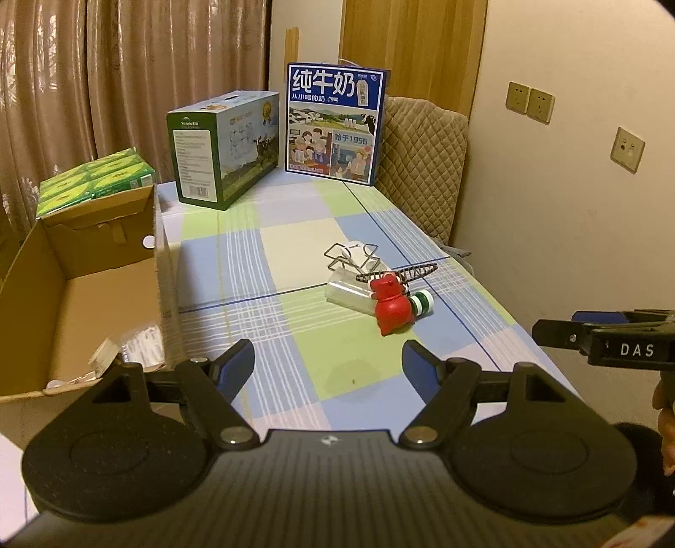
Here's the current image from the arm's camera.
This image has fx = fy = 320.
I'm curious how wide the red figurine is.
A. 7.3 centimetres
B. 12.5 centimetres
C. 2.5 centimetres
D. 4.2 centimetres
D
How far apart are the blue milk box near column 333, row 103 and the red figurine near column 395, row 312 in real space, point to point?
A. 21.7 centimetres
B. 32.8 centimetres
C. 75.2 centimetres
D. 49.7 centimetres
D
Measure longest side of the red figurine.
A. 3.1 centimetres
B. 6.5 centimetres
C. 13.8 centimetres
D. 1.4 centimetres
B
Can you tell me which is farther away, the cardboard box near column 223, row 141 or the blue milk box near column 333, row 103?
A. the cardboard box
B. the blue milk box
B
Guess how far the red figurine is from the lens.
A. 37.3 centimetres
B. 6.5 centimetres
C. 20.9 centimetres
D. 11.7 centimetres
A
